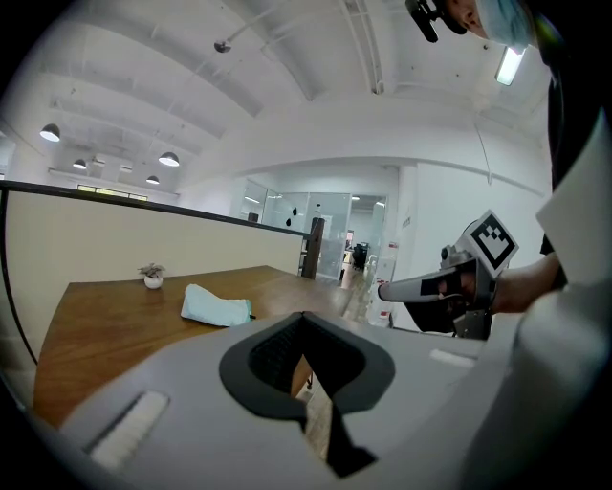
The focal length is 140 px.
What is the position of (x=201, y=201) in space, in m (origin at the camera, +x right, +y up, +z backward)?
(-2.934, 1.192, -3.614)

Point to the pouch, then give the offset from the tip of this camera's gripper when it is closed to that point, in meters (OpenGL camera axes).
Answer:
(215, 307), offset (-0.221, -0.108, -0.196)

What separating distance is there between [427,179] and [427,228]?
625mm

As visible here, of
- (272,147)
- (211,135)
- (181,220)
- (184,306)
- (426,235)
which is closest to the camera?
(184,306)

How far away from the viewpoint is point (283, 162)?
2.283 metres

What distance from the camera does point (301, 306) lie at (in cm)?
47.9

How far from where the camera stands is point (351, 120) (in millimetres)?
1747

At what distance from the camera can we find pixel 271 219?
4.680 meters

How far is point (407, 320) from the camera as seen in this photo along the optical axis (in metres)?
1.394

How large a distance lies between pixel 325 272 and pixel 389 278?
1.827 metres

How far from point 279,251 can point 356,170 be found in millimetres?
3478

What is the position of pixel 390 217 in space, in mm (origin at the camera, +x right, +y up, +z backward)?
(2094, 584, -3071)

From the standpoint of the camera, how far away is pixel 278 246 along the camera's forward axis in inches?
43.75

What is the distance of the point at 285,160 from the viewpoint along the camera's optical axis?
226.7cm

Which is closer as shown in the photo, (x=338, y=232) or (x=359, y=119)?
(x=359, y=119)

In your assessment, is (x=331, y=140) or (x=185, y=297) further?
(x=331, y=140)

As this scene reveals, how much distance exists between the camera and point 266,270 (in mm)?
864

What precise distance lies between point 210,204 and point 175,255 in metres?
3.644
